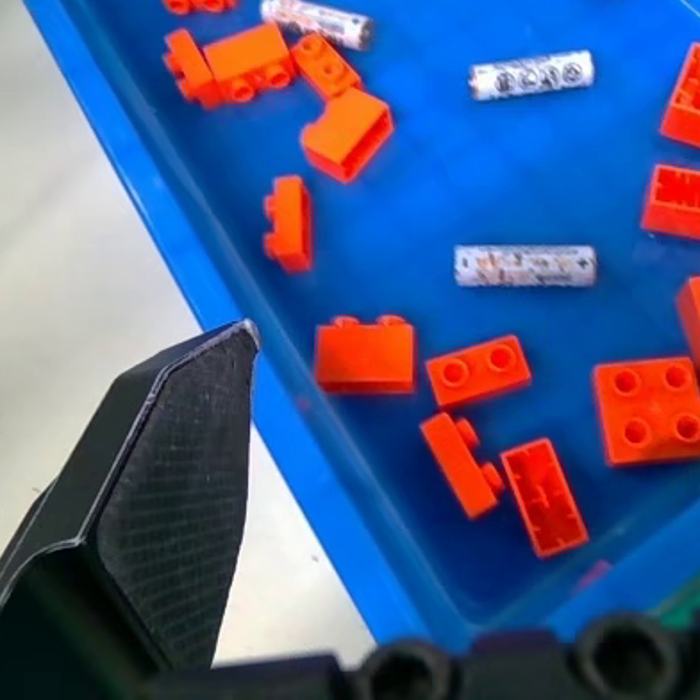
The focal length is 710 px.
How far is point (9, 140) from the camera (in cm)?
26.3
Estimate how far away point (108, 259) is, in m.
0.24
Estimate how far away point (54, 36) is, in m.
0.22
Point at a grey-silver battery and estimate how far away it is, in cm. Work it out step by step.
Position in the image: (481, 263)
Opposite edges: (454, 266), (597, 266)
Apparent span = 597 − 454 = 143 px
Real span ≈ 4.4 cm
Depth = focal length × real span ÷ apparent span = 710 × 4.4 ÷ 143 = 21.8 cm
